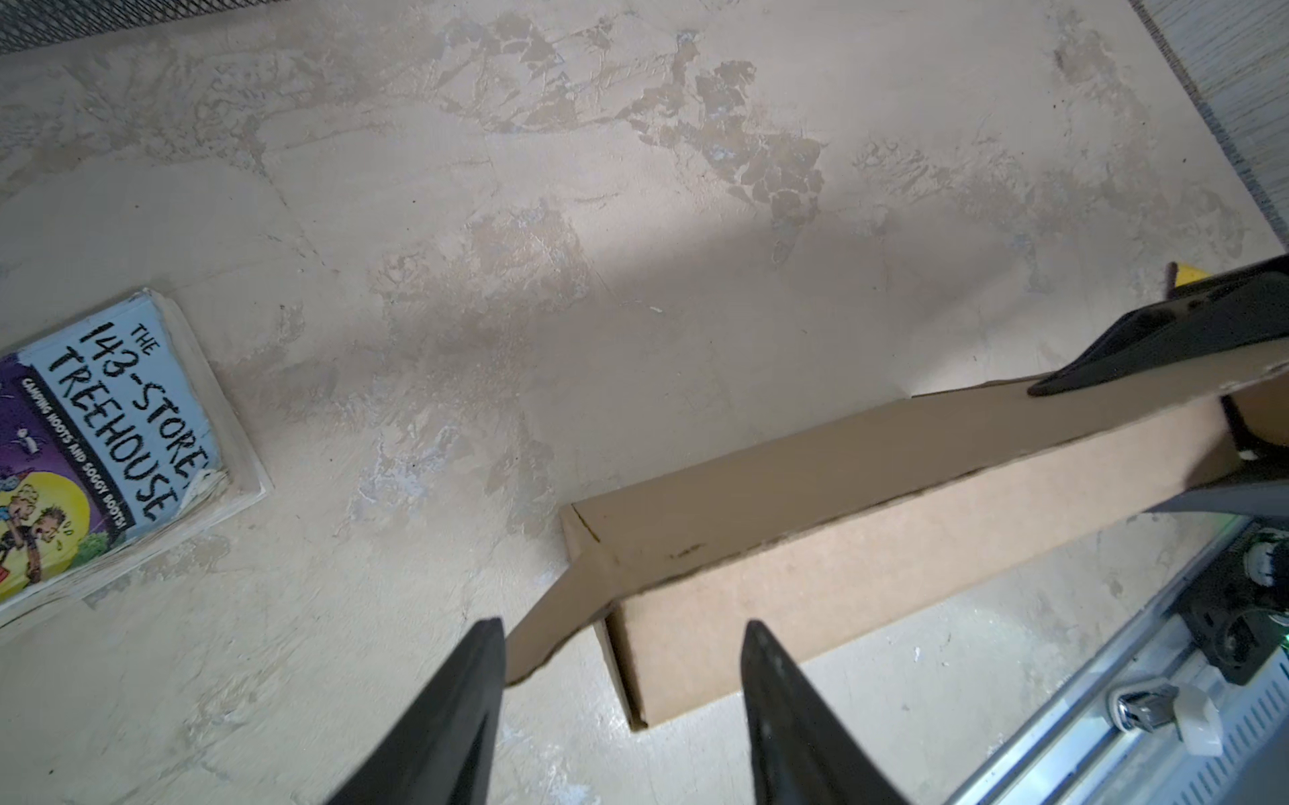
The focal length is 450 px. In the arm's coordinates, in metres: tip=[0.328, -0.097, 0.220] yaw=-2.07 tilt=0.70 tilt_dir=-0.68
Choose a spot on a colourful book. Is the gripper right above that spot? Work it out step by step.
Colourful book: pixel (105, 453)
Spot straight below the gripper: (568, 547)
Error right in the picture: about -0.245 m
Error up in the picture: about 0.052 m
Picture right, in the arm's axes = (cos(yaw), sin(yaw)) = (cos(-2.07), sin(-2.07)) = (-0.479, -0.878)
Picture up, in the arm's axes = (-sin(yaw), cos(yaw)) = (0.878, -0.479)
Move = error right * picture right + error up * picture up = -0.245 * (-0.479, -0.878) + 0.052 * (0.878, -0.479) = (0.163, 0.190) m
Goal = tip + move = (0.328, -0.097) + (0.163, 0.190) = (0.491, 0.093) m
Length of the move = sqrt(0.163^2 + 0.190^2) = 0.250 m
Lined up (within 0.02 m)? 0.250 >= 0.02, so no
